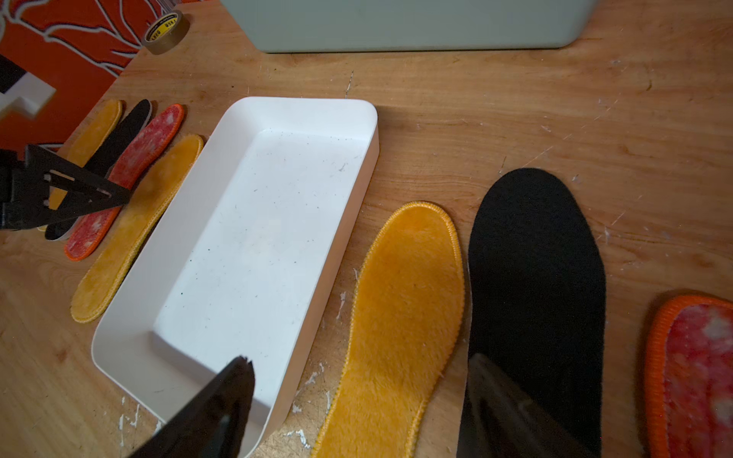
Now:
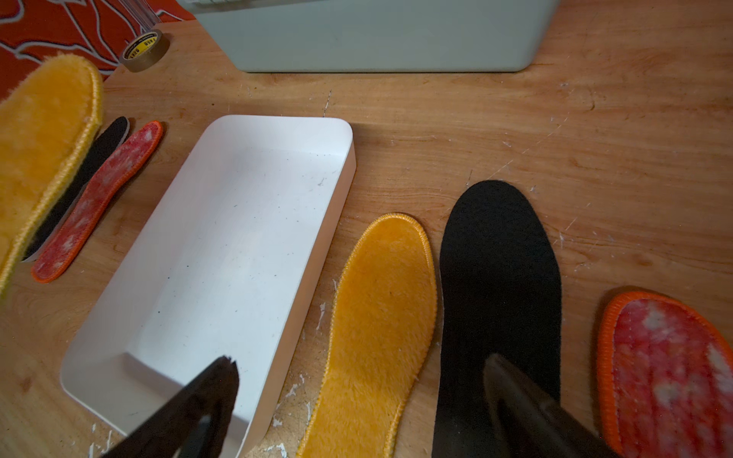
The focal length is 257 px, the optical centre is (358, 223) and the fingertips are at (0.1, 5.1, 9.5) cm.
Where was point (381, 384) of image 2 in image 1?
[403, 378]
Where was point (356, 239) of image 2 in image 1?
[379, 227]
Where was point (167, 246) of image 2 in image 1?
[188, 229]
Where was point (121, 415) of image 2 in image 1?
[147, 392]
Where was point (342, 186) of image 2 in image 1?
[365, 172]
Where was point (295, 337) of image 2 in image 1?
[315, 325]
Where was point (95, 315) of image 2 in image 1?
[122, 294]
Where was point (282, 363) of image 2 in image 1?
[302, 352]
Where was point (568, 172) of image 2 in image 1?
[617, 160]
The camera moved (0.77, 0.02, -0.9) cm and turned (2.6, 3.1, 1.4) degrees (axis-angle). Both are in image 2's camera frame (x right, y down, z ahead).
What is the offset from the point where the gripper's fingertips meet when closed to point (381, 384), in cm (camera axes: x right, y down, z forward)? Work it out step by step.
In image 1: (403, 378)
Lens distortion: small
With the camera's turn undone = (403, 378) rotated by (-2.6, -3.1, -1.4) degrees = (394, 392)
Shift in x = 394 − 381 = 13 px
Pixels from centre = 394 − 358 = 36 px
Depth = (focal length × move right − pixels from centre × move ahead) ÷ shift = (257 × 0.77 − 36 × (-0.9)) ÷ 13 = (197.89 − (-32.4)) ÷ 13 = 230.29 ÷ 13 = 17.7 cm
Right of the camera ≈ 1.6 cm
Down from the camera ≈ 10.4 cm
From the fingertips = (right, down, depth) − fingertips = (1.6, 10.4, 17.7) − (0.1, 5.1, 9.5) = (1.5, 5.3, 8.2) cm
If I closed now, would that point be between the fingertips? no
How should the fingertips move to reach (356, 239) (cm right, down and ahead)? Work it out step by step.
In image 1: (379, 227)
Lens distortion: small
With the camera's turn undone = (379, 227) rotated by (-2.6, -3.1, -1.4) degrees = (365, 238)
Shift in x = 365 − 356 = 9 px, too small to triangulate
Depth by eye ≈ 23.7 cm
Right of the camera = (x − centre x) × depth ÷ focal length = (356 − 358) × 23.7 ÷ 257 = -0.2 cm
Down from the camera = (y − centre y) × depth ÷ focal length = (239 − 223) × 23.7 ÷ 257 = 1.5 cm
From the fingertips = (right, down, depth) − fingertips = (-0.2, 1.5, 23.7) − (0.1, 5.1, 9.5) = (-0.3, -3.6, 14.2) cm
If I closed now, would that point be between the fingertips? no
